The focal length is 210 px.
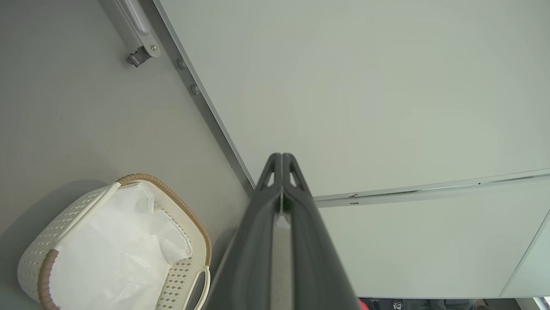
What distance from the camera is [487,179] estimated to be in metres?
0.700

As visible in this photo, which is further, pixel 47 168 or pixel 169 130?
pixel 169 130

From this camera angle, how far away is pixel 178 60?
725 mm

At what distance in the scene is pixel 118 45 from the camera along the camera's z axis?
545 mm

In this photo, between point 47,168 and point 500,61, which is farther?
point 500,61

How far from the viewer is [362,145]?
75.2 centimetres

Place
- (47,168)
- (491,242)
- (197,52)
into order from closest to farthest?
(47,168) < (197,52) < (491,242)

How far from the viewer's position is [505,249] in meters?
0.828

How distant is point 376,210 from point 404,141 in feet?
1.052

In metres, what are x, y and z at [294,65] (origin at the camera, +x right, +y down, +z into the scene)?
(0.058, -0.309, 0.641)

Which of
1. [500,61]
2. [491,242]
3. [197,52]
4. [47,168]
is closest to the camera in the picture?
[47,168]

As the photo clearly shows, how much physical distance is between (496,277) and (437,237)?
424mm

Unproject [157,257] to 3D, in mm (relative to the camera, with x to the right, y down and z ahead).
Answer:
(-282, 220, 483)

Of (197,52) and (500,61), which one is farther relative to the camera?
(197,52)

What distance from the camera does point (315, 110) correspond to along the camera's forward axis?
71.3 centimetres

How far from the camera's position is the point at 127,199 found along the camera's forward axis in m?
0.398

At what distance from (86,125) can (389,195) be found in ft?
3.250

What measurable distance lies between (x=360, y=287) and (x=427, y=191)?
30.97 inches

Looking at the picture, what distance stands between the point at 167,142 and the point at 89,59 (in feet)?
0.900

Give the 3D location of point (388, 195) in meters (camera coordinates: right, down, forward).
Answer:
(0.454, 0.125, 0.840)

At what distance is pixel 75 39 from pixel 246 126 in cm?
51.1

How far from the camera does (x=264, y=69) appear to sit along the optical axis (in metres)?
0.664

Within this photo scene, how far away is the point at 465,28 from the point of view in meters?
0.471
